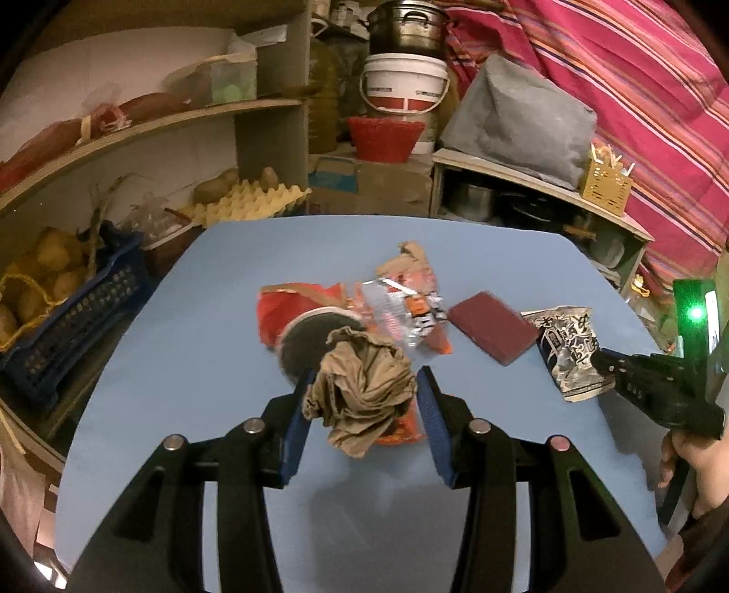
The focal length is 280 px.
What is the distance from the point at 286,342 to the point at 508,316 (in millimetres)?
219

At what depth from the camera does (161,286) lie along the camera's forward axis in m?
0.318

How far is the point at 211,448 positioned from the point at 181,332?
245 mm

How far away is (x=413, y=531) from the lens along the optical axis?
133 millimetres

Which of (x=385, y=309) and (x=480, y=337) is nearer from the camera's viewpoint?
(x=385, y=309)

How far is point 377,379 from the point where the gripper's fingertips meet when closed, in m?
0.029

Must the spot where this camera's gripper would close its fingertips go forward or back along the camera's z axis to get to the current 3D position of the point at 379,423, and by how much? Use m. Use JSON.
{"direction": "back", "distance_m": 0.021}

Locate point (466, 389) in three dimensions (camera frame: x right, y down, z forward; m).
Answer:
(0.087, 0.078, 0.223)

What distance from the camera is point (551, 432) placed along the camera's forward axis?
0.598ft

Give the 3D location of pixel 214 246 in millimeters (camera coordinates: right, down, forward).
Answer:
(-239, -85, 395)

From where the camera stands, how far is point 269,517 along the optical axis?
0.445ft

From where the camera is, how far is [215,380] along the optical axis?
0.218 m

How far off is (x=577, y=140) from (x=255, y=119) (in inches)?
38.48

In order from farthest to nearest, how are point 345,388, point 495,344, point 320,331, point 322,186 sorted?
point 322,186 → point 495,344 → point 320,331 → point 345,388

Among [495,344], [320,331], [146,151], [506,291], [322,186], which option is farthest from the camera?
[322,186]

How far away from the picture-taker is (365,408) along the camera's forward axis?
9.6 centimetres

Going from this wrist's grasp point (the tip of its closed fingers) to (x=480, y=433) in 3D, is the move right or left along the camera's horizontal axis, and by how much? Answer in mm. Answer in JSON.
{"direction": "right", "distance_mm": 33}

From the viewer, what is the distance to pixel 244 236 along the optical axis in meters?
0.415

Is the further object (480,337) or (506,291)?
(506,291)

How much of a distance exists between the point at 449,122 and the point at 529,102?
12.28 inches

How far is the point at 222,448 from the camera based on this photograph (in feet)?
0.199

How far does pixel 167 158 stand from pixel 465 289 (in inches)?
29.76

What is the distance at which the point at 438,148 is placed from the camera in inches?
36.58

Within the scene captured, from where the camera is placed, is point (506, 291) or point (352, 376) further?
point (506, 291)

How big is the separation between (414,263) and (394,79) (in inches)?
31.61

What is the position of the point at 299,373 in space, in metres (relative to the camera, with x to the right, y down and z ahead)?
(-0.038, 0.043, 0.155)

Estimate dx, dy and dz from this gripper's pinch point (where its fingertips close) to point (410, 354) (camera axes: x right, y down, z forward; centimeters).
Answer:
(4.2, 1.5, 12.2)
